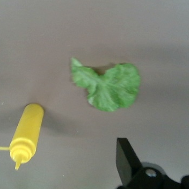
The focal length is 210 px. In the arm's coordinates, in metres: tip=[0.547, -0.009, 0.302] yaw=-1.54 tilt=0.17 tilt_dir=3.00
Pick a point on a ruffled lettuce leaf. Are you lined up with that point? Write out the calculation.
Ruffled lettuce leaf: at (111, 86)
Spot straight below the gripper: (68, 55)
Error right in the picture ≈ 0.095 m
Error up in the picture ≈ -0.069 m
Picture right, in the arm's axes = (cos(yaw), sin(yaw)) = (cos(-1.54), sin(-1.54)) = (0.031, -1.000)
Picture up, in the arm's axes = (-sin(yaw), cos(yaw)) = (1.000, 0.031)
Move = error right × picture right + error up × picture up = 0.095 × (0.031, -1.000) + (-0.069) × (1.000, 0.031) = (-0.066, -0.097) m
New position = tip + move = (0.547, -0.009) + (-0.066, -0.097) = (0.481, -0.106) m
Distance to move = √((-0.066)² + (-0.097)²) = 0.117 m
Lined up (within 0.02 m)? 0.117 ≥ 0.02, so no
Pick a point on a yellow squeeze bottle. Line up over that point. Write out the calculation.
Yellow squeeze bottle: at (28, 133)
Spot straight below the gripper: (68, 55)
Error right in the picture ≈ -0.074 m
Error up in the picture ≈ -0.126 m
Picture right, in the arm's axes = (cos(yaw), sin(yaw)) = (cos(-1.54), sin(-1.54)) = (0.031, -1.000)
Picture up, in the arm's axes = (-sin(yaw), cos(yaw)) = (1.000, 0.031)
Move = error right × picture right + error up × picture up = -0.074 × (0.031, -1.000) + (-0.126) × (1.000, 0.031) = (-0.128, 0.070) m
New position = tip + move = (0.547, -0.009) + (-0.128, 0.070) = (0.419, 0.061) m
Distance to move = √((-0.128)² + 0.070²) = 0.146 m
Lined up to begin with (within 0.02 m)? 0.146 ≥ 0.02, so no
